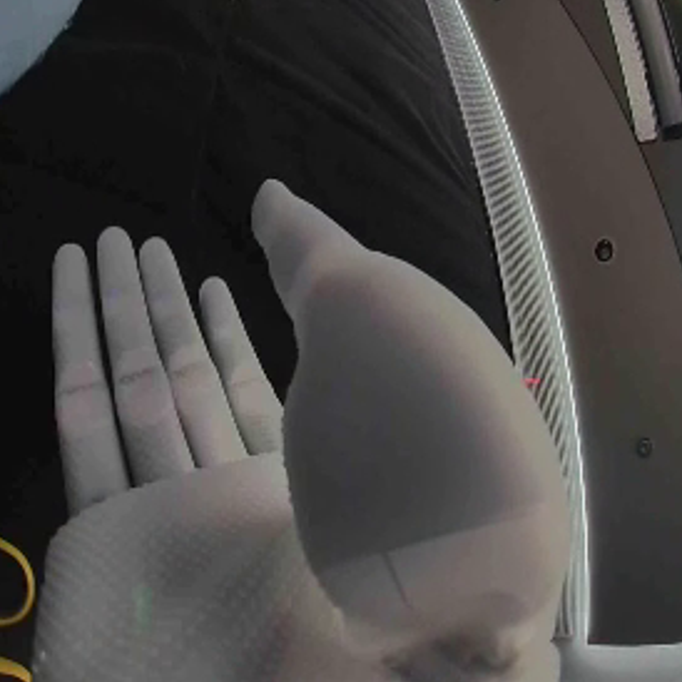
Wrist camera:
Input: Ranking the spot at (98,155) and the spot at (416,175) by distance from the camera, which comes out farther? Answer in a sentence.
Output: My answer is the spot at (416,175).
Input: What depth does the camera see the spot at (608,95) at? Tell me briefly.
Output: 1007 millimeters.
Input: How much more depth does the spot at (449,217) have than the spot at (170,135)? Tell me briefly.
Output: Around 679 millimeters deeper.
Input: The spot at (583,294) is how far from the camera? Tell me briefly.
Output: 1141 millimeters.
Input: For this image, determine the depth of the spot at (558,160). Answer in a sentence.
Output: The camera is 1219 millimeters from the spot at (558,160).
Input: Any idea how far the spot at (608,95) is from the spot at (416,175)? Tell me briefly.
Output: About 934 millimeters apart.
